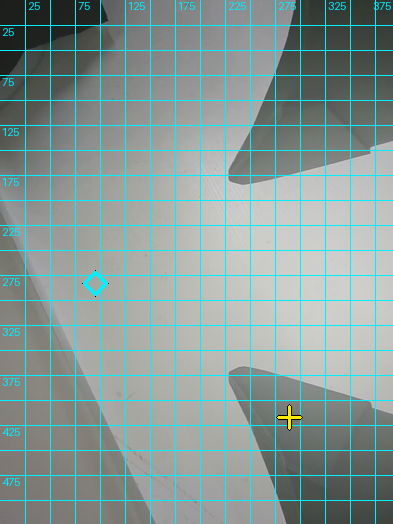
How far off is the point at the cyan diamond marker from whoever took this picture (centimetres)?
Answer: It's 49.3 cm away.
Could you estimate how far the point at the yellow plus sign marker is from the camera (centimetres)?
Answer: Looks like 10.4 cm.
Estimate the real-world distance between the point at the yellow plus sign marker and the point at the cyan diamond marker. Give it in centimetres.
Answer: They're about 43.5 cm apart.
